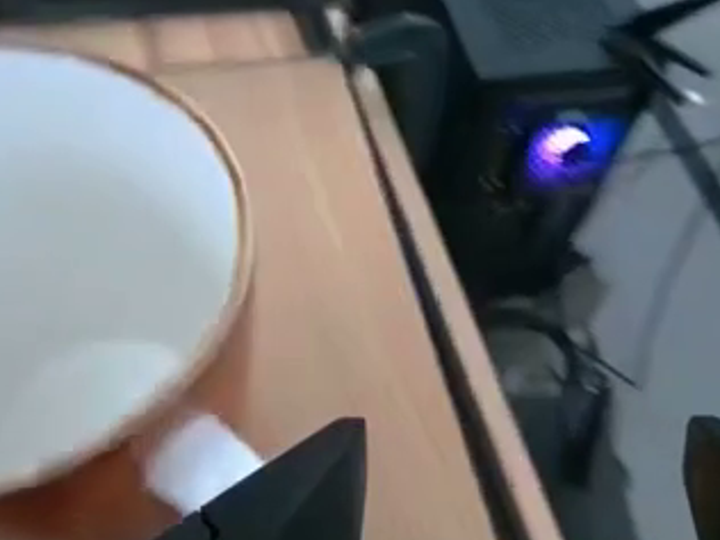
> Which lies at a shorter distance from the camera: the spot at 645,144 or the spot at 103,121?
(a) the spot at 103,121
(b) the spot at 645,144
(a) the spot at 103,121
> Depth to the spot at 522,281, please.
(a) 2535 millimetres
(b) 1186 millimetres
(b) 1186 millimetres
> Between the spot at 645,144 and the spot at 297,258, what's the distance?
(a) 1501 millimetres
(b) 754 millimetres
(a) 1501 millimetres
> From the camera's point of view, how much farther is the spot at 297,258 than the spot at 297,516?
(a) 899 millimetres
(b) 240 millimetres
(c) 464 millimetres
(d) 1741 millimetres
(b) 240 millimetres
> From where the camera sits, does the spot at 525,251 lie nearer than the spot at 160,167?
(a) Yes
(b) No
(b) No
